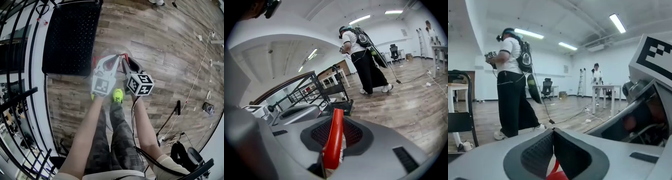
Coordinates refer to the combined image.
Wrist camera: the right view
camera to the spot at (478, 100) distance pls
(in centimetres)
I'd say 272 centimetres.
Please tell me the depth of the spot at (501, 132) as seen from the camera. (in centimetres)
It's roughly 93 centimetres from the lens.
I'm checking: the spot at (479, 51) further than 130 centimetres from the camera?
Yes.
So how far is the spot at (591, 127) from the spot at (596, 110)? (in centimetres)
That's roughly 114 centimetres.
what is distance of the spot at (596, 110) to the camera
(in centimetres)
It's roughly 247 centimetres from the lens.
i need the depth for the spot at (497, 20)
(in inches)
It's about 82 inches away.
